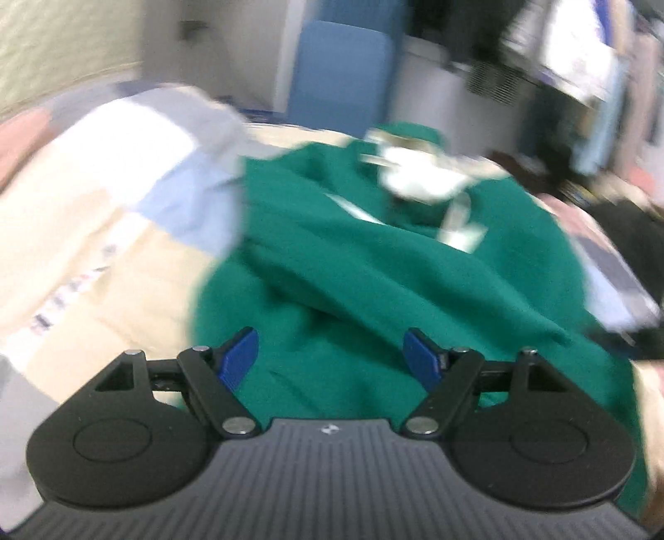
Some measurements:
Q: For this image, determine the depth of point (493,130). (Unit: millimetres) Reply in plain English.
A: The distance from the camera to point (493,130) comes out to 2097 millimeters.
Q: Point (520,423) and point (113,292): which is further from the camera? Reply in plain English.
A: Of point (520,423) and point (113,292), the one with the larger depth is point (113,292).
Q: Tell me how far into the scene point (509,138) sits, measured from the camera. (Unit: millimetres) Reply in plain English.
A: Point (509,138) appears at a camera distance of 2127 millimeters.
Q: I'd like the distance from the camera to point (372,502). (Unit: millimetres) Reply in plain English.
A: Looking through the camera, point (372,502) is about 40 millimeters away.
